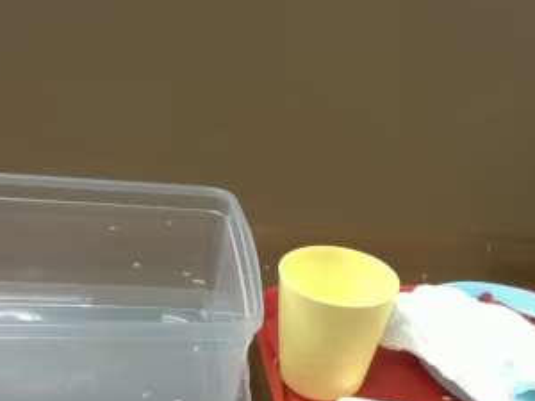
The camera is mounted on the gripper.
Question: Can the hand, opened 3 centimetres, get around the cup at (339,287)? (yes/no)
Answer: No

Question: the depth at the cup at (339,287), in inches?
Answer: 15.6 inches

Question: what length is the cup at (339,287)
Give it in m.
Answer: 0.098 metres

